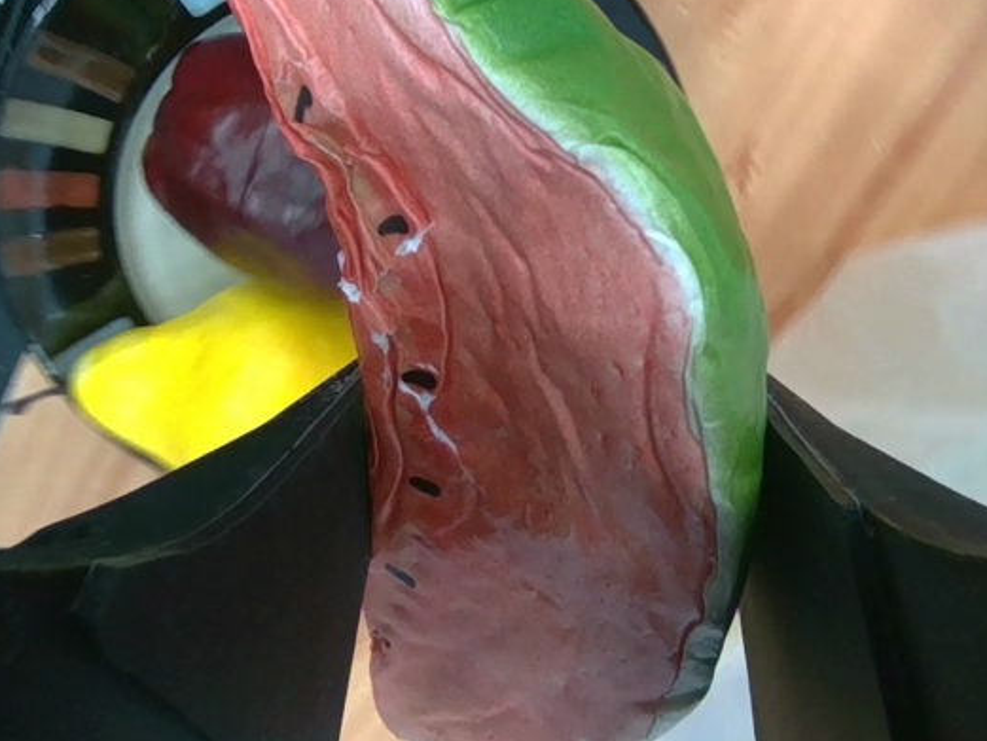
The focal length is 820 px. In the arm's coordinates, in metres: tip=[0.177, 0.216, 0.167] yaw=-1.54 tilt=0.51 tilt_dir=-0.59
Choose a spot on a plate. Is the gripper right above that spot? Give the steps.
Plate: pixel (55, 120)
Spot straight below the gripper: (545, 380)
Gap right in the picture ≈ -0.100 m
Gap up in the picture ≈ 0.022 m
Picture right, in the arm's axes = (cos(yaw), sin(yaw)) = (cos(-1.54), sin(-1.54)) = (0.031, -1.000)
Picture up, in the arm's axes = (-sin(yaw), cos(yaw)) = (1.000, 0.031)
Move = gap right × picture right + gap up × picture up = -0.100 × (0.031, -1.000) + 0.022 × (1.000, 0.031) = (0.019, 0.101) m
Target = tip + move = (0.177, 0.216) + (0.019, 0.101) = (0.196, 0.317) m
Distance to move = √(0.019² + 0.101²) = 0.103 m
Lined up (within 0.02 m)? 0.103 ≥ 0.02, so no
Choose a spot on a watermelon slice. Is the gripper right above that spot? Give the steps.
Watermelon slice: pixel (550, 366)
Spot straight below the gripper: (545, 380)
Gap right in the picture ≈ -0.011 m
Gap up in the picture ≈ 0.028 m
Picture right, in the arm's axes = (cos(yaw), sin(yaw)) = (cos(-1.54), sin(-1.54)) = (0.031, -1.000)
Picture up, in the arm's axes = (-sin(yaw), cos(yaw)) = (1.000, 0.031)
Move = gap right × picture right + gap up × picture up = -0.011 × (0.031, -1.000) + 0.028 × (1.000, 0.031) = (0.028, 0.012) m
Target = tip + move = (0.177, 0.216) + (0.028, 0.012) = (0.205, 0.228) m
Distance to move = √(0.028² + 0.012²) = 0.030 m
Lined up (within 0.02 m)? 0.030 ≥ 0.02, so no
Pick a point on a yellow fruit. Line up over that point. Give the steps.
Yellow fruit: pixel (207, 376)
Spot straight below the gripper: (545, 380)
Gap right in the picture ≈ -0.070 m
Gap up in the picture ≈ -0.044 m
Picture right, in the arm's axes = (cos(yaw), sin(yaw)) = (cos(-1.54), sin(-1.54)) = (0.031, -1.000)
Picture up, in the arm's axes = (-sin(yaw), cos(yaw)) = (1.000, 0.031)
Move = gap right × picture right + gap up × picture up = -0.070 × (0.031, -1.000) + (-0.044) × (1.000, 0.031) = (-0.046, 0.069) m
Target = tip + move = (0.177, 0.216) + (-0.046, 0.069) = (0.131, 0.285) m
Distance to move = √((-0.046)² + 0.069²) = 0.083 m
Already lined up (within 0.02 m)? 0.083 ≥ 0.02, so no
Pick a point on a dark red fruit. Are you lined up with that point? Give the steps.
Dark red fruit: pixel (224, 158)
Spot straight below the gripper: (545, 380)
Gap right in the picture ≈ -0.054 m
Gap up in the picture ≈ 0.022 m
Picture right, in the arm's axes = (cos(yaw), sin(yaw)) = (cos(-1.54), sin(-1.54)) = (0.031, -1.000)
Picture up, in the arm's axes = (-sin(yaw), cos(yaw)) = (1.000, 0.031)
Move = gap right × picture right + gap up × picture up = -0.054 × (0.031, -1.000) + 0.022 × (1.000, 0.031) = (0.020, 0.055) m
Target = tip + move = (0.177, 0.216) + (0.020, 0.055) = (0.197, 0.271) m
Distance to move = √(0.020² + 0.055²) = 0.059 m
Lined up (within 0.02 m)? 0.059 ≥ 0.02, so no
